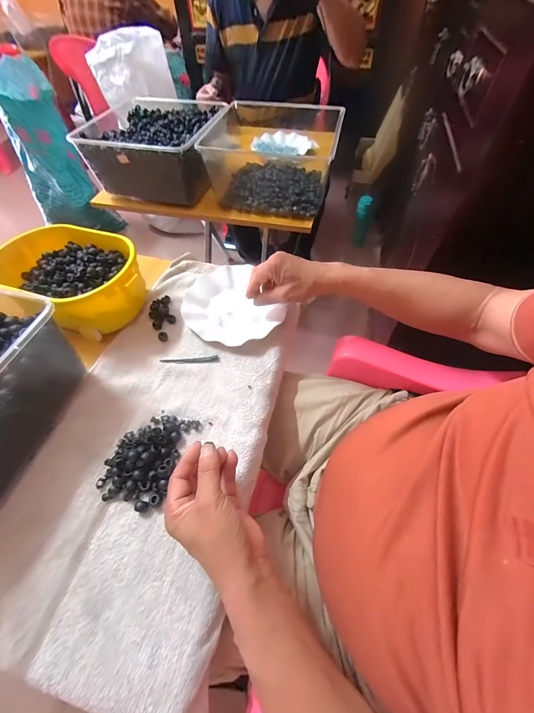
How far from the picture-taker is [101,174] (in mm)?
715

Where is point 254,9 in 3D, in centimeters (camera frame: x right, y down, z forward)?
(-4.1, -109.7, 90.9)

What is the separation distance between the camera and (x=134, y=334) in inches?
19.58

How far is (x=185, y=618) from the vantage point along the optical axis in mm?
290

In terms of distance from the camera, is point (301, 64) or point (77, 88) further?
point (77, 88)

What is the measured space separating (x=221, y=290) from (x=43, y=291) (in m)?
0.291

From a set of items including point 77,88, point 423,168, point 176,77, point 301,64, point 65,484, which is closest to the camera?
point 65,484

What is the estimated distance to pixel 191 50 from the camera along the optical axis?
1414mm

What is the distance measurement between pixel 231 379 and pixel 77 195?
140.4cm

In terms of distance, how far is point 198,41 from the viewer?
4.489 ft

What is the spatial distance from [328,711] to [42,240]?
0.721 metres

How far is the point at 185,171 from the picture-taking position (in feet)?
2.141

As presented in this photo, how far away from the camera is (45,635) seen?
11.28 inches

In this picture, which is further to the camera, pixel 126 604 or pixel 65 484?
pixel 65 484

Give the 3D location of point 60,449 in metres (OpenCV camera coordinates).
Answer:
(-0.279, 0.125, 0.387)

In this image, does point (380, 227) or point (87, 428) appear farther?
point (380, 227)

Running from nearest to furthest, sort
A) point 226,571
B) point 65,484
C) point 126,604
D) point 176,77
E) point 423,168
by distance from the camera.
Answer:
point 226,571 < point 126,604 < point 65,484 < point 423,168 < point 176,77

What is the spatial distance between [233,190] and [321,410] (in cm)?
62.1

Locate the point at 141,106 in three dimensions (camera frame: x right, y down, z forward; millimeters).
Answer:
(-349, -696, 798)

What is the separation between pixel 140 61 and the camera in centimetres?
103.9

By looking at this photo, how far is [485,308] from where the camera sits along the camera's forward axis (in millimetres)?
374

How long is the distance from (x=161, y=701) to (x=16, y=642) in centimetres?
15.7

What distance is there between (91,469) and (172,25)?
87.20 inches
